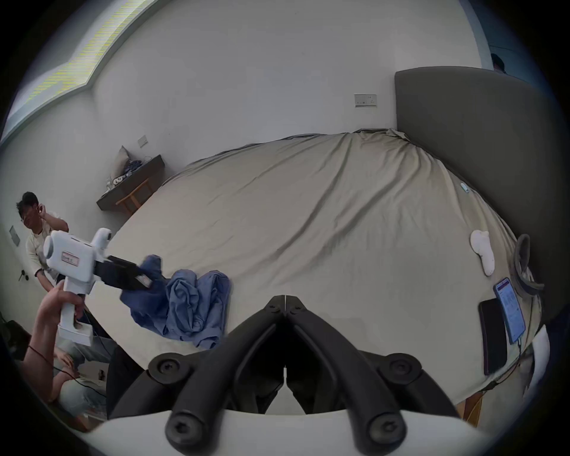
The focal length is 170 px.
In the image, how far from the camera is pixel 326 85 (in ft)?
3.009

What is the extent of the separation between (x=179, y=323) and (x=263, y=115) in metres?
1.395

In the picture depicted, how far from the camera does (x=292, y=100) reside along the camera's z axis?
1034 millimetres

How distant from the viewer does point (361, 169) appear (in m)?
0.616

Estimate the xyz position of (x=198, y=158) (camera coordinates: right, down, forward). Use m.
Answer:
(-0.854, -0.688, 1.448)

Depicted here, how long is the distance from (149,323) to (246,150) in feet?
4.162

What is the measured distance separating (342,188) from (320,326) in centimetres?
53.1

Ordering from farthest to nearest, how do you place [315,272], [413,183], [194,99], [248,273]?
[194,99]
[413,183]
[248,273]
[315,272]

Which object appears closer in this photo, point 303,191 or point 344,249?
point 344,249

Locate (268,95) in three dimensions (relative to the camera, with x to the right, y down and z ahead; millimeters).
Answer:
(-122, -1007, 1018)

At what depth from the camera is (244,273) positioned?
368 millimetres

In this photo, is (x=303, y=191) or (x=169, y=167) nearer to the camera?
(x=303, y=191)

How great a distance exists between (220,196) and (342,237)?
54.5 centimetres

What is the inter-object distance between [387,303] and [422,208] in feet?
1.068

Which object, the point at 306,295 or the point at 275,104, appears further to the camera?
the point at 275,104

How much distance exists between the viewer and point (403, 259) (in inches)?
11.85

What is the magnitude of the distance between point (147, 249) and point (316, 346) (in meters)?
0.747

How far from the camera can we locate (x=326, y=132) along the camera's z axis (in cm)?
117.5

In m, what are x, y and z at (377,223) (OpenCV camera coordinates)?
(0.238, -0.014, 0.394)

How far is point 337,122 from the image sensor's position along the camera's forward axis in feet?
3.621

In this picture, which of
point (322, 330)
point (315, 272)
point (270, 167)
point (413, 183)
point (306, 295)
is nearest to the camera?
point (322, 330)

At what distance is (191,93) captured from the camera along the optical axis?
39.21 inches

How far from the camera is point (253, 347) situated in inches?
2.44
